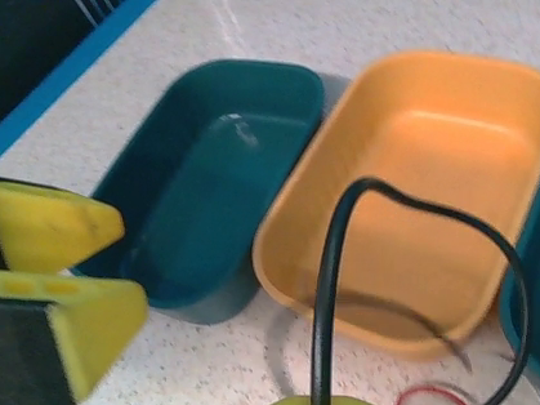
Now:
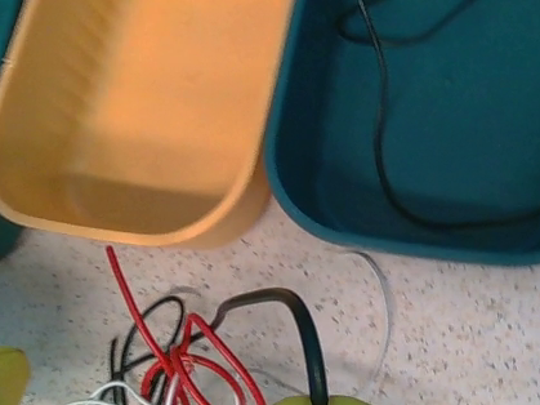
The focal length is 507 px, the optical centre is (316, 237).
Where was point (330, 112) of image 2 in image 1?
[539, 273]
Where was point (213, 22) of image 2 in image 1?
[443, 177]
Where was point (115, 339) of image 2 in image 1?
out of view
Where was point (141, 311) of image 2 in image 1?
hidden
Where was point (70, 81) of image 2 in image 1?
[322, 198]
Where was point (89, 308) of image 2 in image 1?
[291, 385]
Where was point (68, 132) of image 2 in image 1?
[309, 235]
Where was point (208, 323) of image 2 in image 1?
out of view
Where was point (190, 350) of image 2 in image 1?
out of view
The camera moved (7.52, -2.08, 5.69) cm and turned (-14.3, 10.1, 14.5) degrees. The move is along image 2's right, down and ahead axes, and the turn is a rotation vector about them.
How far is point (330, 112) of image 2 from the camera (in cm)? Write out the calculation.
Same point in image 1: (539, 273)
Lens distortion: small
Without the rotation = (539, 273) rotated by (14.3, -10.1, -14.5) degrees = (430, 103)
Disparity in x = 430 − 330 = 100 px
Pixels from centre = 430 − 316 = 114 px
Depth = (focal length × move right − pixels from centre × move ahead) / disparity = (507 × 7.52 − 114 × 5.69) / 100 = (3812.64 − 648.66) / 100 = 3163.98 / 100 = 31.6 cm
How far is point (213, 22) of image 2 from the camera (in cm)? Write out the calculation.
Same point in image 1: (443, 177)
Lens distortion: small
Without the rotation = (443, 177) rotated by (14.3, -10.1, -14.5) degrees = (321, 26)
Disparity in x = 321 − 213 = 108 px
Pixels from centre = 321 − 316 = 5 px
Depth = (focal length × move right − pixels from centre × move ahead) / disparity = (507 × 7.52 − 5 × 5.69) / 108 = (3812.64 − 28.45) / 108 = 3784.19 / 108 = 35.0 cm
